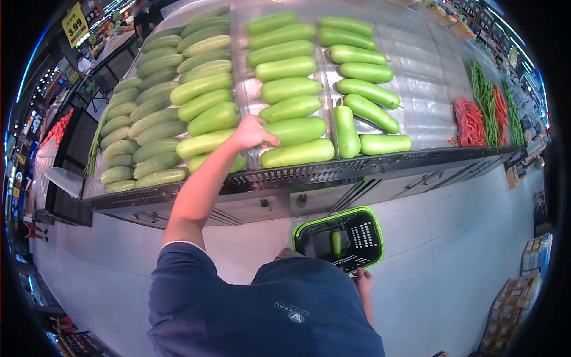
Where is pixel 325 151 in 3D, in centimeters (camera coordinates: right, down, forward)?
(12.4, -9.1, 52.5)

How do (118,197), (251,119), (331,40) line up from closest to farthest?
1. (251,119)
2. (331,40)
3. (118,197)

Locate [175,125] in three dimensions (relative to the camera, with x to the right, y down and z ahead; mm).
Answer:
(-377, -197, 539)

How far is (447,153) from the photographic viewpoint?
606 mm

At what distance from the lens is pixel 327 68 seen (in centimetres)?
56.7

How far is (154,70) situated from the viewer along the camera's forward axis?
1.574 feet

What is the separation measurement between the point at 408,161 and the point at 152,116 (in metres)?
1.04

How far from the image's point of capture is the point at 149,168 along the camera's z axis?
536 mm

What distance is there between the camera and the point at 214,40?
460 millimetres

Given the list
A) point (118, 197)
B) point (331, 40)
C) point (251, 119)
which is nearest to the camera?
point (251, 119)

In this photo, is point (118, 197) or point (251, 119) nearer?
point (251, 119)

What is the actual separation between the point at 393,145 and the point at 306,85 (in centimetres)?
35.1

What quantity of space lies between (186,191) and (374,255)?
3.799 ft

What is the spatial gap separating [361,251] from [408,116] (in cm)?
101.1

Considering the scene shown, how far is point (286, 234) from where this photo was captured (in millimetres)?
1379

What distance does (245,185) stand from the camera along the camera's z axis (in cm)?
64.2

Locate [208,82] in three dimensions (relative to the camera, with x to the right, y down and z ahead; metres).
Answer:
(-0.237, -0.318, 0.482)

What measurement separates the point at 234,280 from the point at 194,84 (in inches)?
54.42

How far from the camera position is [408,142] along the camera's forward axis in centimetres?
52.9

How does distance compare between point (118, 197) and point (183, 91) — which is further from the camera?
point (118, 197)

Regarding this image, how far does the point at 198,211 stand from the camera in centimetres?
33.2

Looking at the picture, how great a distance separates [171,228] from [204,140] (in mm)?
306
